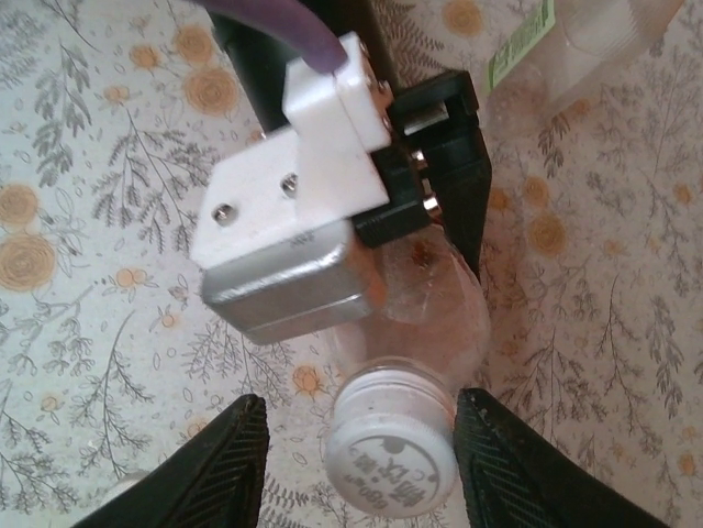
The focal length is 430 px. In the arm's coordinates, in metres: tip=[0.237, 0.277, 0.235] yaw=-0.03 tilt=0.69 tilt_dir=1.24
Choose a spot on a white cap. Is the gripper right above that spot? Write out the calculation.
White cap: pixel (389, 455)
Where the gripper would land: (362, 411)
Offset right in the image: about 0.004 m
Offset up in the image: about -0.009 m
Image right, in the arm's axes = (cos(yaw), sin(yaw)) = (cos(-0.03), sin(-0.03)) = (1.000, -0.030)
Image up, in the arm's axes = (-sin(yaw), cos(yaw)) = (0.030, 1.000)
Move = offset right * image right + offset up * image up = 0.004 * (1.000, -0.030) + (-0.009) * (0.030, 1.000) = (0.004, -0.009) m
Target = tip + move = (0.237, 0.277) + (0.004, -0.009) = (0.241, 0.268) m
Length of the move = sqrt(0.004^2 + (-0.009)^2) = 0.010 m
Lined up (within 0.02 m)? 0.010 < 0.02, so yes
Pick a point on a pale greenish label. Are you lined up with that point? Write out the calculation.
Pale greenish label: pixel (540, 21)
Where the gripper would land: (362, 411)
Offset right in the image: about 0.152 m
Offset up in the image: about 0.223 m
Image right, in the arm's axes = (cos(yaw), sin(yaw)) = (cos(-0.03), sin(-0.03)) = (1.000, -0.030)
Image up, in the arm's axes = (-sin(yaw), cos(yaw)) = (0.030, 1.000)
Move = offset right * image right + offset up * image up = 0.152 * (1.000, -0.030) + 0.223 * (0.030, 1.000) = (0.159, 0.218) m
Target = tip + move = (0.237, 0.277) + (0.159, 0.218) = (0.396, 0.495) m
Length of the move = sqrt(0.159^2 + 0.218^2) = 0.270 m
Lined up (within 0.02 m)? 0.270 >= 0.02, so no
